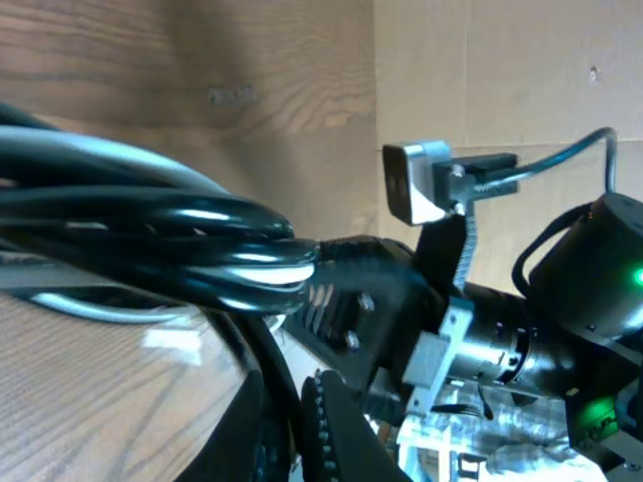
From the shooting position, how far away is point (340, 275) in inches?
8.87

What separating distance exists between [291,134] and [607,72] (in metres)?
0.548

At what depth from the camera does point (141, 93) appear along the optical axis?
12.34 inches

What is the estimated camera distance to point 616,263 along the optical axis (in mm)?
214

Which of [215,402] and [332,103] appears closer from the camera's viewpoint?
[215,402]

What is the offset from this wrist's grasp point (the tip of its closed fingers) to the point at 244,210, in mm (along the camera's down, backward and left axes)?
(-40, 8, 9)

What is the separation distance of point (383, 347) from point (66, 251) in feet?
0.577

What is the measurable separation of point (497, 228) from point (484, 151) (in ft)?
0.486

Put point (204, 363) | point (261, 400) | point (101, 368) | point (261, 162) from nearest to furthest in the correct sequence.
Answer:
point (261, 400)
point (101, 368)
point (204, 363)
point (261, 162)

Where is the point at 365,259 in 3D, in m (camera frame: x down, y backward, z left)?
(0.010, -0.237, -0.023)

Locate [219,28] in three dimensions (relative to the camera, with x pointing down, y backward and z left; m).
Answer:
(-0.195, -0.394, 0.095)

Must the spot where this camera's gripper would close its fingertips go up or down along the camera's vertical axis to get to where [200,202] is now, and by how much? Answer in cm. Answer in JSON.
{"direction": "up", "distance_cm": 4.1}

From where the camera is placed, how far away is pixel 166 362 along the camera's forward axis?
1.171ft

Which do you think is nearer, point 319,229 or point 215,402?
point 215,402

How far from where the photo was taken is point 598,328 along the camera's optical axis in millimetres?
229

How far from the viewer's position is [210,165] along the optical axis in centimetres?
39.5

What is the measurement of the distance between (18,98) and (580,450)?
361 millimetres

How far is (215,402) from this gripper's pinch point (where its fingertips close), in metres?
0.367

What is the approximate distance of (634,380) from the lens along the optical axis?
0.232 meters

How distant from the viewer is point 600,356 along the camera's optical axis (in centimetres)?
24.5

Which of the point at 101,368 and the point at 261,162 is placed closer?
the point at 101,368

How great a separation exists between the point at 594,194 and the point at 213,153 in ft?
2.262

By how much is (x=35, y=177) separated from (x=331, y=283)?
162mm

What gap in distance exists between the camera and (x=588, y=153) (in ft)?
2.521

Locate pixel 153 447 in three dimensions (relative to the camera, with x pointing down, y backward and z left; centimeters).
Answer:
(17.0, -34.8, 13.8)

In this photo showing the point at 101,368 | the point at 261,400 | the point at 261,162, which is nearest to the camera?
the point at 261,400

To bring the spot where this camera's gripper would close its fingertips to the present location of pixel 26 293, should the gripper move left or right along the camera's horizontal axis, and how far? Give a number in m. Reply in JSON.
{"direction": "left", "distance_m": 0.166}
